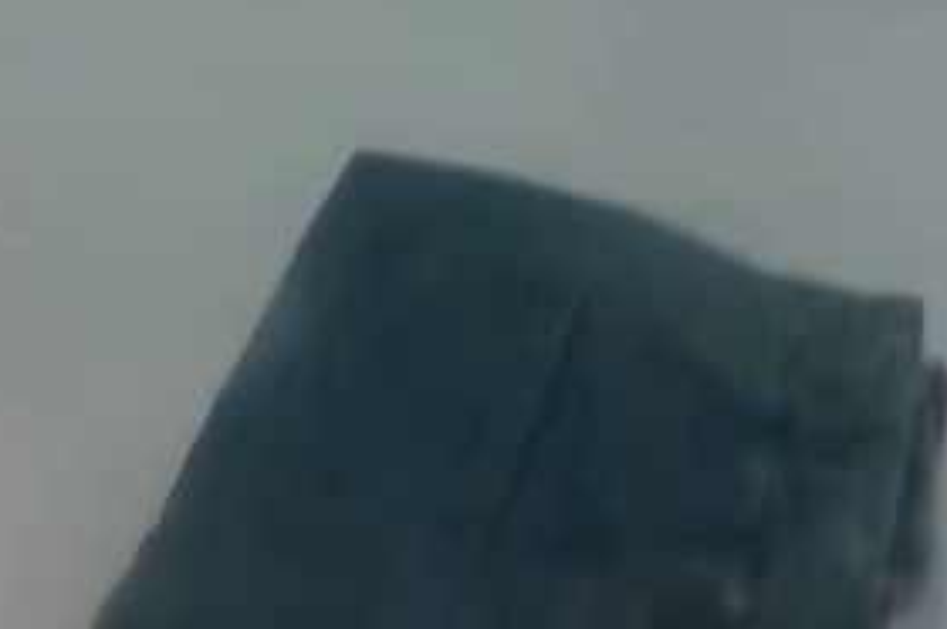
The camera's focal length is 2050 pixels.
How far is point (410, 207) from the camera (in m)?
0.785
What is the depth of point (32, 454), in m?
0.764
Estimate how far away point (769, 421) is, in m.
0.681
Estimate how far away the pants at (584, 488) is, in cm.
70.4
